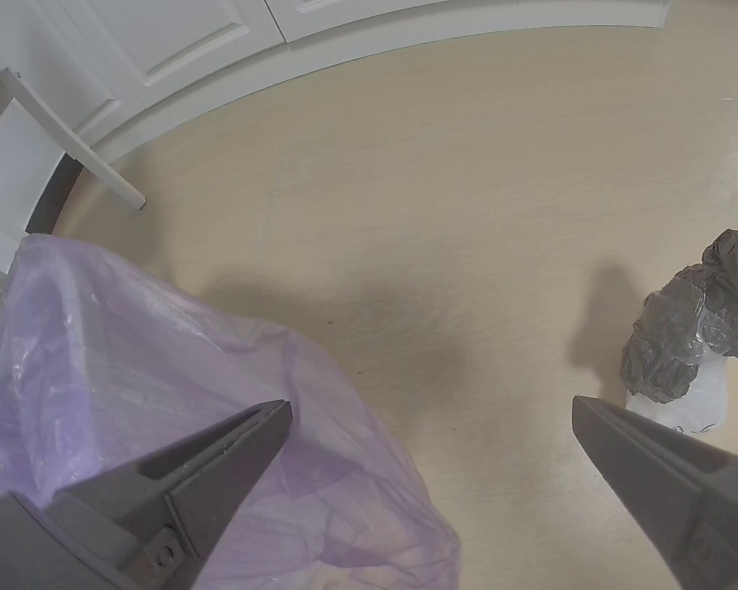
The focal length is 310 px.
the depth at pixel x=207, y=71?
Around 51.5 centimeters
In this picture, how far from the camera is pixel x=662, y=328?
Around 13.8 centimeters
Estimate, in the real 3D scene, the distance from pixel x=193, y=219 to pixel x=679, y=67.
Around 90.2 centimeters
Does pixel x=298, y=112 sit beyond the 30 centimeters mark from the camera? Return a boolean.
True
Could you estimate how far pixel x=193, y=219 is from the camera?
Around 47.9 centimeters
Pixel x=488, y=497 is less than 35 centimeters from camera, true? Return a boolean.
True
